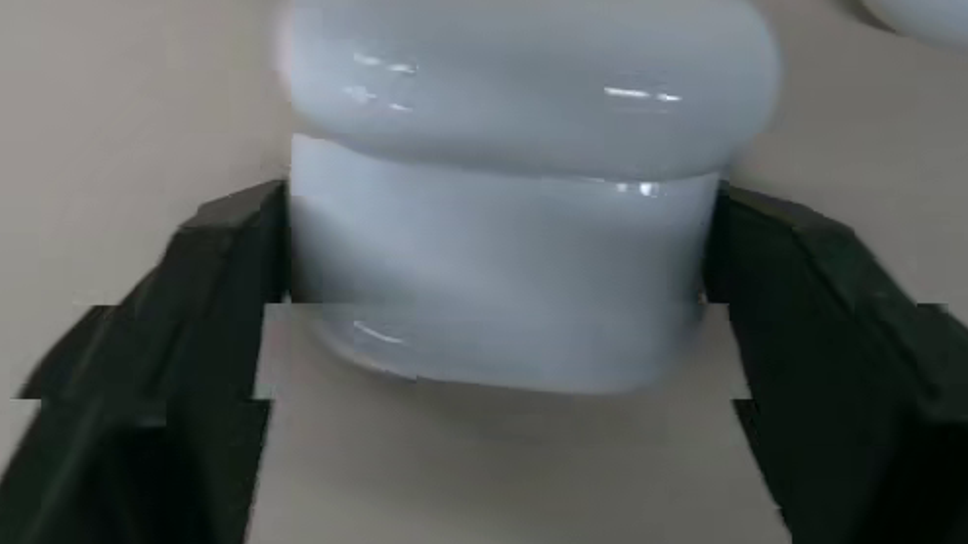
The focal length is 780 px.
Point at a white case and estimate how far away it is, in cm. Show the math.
Pixel: (525, 186)
Edges: (291, 150), (715, 194)
Apparent span = sqrt((715 - 291)**2 + (194 - 150)**2) = 426 px
Real span ~ 4.9 cm
Depth = focal length * real span / apparent span = 780 * 4.9 / 426 = 9.0 cm
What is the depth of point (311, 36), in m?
0.081
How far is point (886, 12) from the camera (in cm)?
8.5
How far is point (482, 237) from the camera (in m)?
0.087
